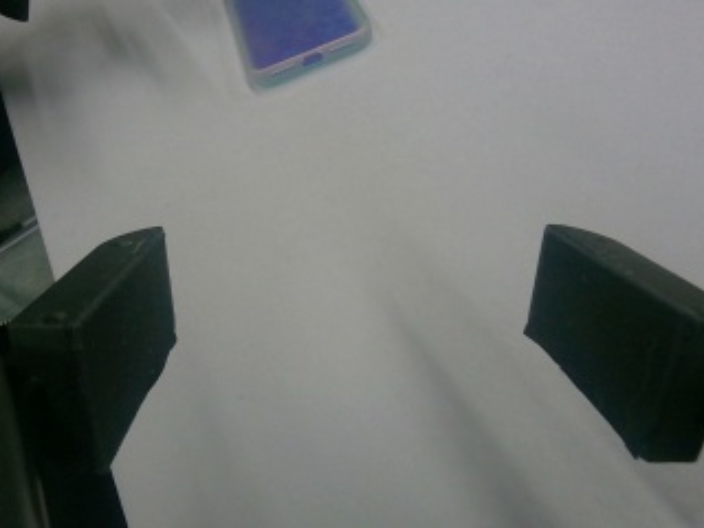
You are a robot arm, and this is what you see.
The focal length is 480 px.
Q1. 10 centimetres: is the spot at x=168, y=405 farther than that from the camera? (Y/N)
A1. Y

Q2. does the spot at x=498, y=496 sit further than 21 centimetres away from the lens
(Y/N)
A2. N

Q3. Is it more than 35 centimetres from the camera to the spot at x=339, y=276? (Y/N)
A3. N

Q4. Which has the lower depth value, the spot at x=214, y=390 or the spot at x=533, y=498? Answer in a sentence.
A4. The spot at x=533, y=498 is closer.

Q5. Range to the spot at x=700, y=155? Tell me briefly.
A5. Around 19.0 centimetres.

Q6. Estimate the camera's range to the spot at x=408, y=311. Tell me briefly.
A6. About 18.3 centimetres.

